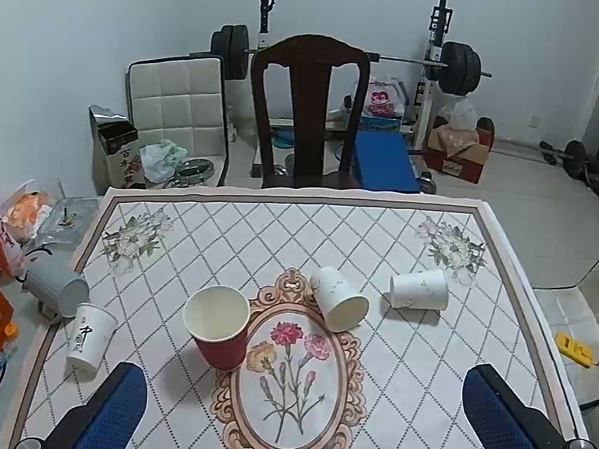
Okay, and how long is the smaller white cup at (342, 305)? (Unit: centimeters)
About 10.6 centimetres.

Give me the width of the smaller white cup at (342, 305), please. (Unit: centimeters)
About 6.4 centimetres.

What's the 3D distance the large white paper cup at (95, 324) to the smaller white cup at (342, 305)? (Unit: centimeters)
About 38.5 centimetres.

